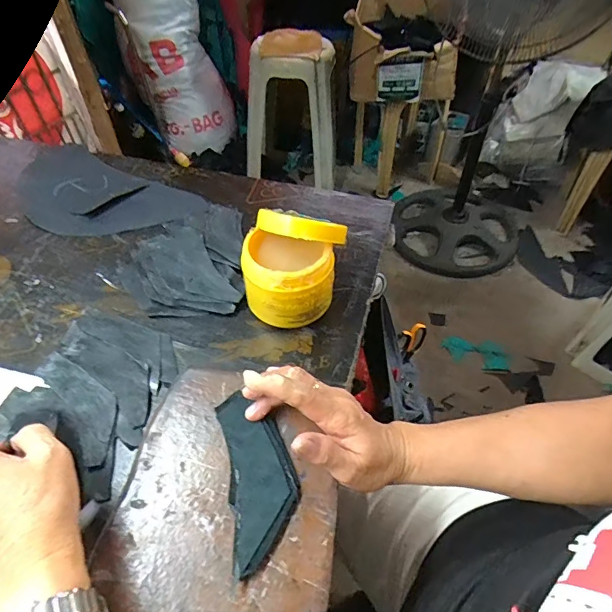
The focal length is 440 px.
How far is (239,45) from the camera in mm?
1979

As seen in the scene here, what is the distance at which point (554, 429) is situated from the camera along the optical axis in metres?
0.361

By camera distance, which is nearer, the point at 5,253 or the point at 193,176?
the point at 5,253

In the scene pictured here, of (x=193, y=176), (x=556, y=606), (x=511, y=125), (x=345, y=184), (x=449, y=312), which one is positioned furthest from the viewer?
(x=345, y=184)

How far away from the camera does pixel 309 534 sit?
1.085ft

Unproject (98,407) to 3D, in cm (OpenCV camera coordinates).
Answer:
(-19.7, 9.6, 41.5)

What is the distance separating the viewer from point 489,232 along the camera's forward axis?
1549mm

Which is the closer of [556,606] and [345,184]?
[556,606]

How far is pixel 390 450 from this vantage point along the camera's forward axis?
1.183 ft

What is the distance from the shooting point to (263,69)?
144.9 cm

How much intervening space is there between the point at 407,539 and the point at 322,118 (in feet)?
4.644

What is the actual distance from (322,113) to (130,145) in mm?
784

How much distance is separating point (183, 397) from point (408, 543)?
298 millimetres

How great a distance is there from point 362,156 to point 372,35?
72.1cm

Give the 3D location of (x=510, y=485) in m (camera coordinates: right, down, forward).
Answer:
(0.169, 0.149, 0.362)

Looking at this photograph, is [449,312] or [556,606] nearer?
[556,606]

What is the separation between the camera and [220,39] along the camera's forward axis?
1.970 meters

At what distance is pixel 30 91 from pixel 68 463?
1953mm

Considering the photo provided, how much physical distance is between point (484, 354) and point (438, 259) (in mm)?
376

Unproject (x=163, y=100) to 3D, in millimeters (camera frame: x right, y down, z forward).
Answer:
(-574, -830, 1756)

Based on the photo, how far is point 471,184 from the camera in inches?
68.30

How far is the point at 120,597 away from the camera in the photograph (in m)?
0.308

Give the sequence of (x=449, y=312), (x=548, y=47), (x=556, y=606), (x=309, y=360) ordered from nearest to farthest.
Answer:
(x=556, y=606), (x=309, y=360), (x=548, y=47), (x=449, y=312)
